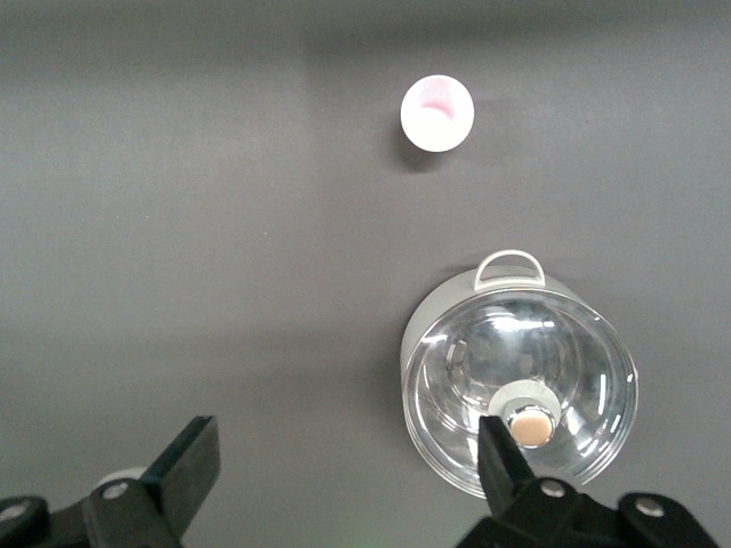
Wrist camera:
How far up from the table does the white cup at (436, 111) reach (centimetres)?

about 7.0 centimeters

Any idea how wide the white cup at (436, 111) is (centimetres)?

about 7.8 centimeters

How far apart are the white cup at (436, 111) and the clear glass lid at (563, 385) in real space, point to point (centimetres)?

about 36.2 centimeters

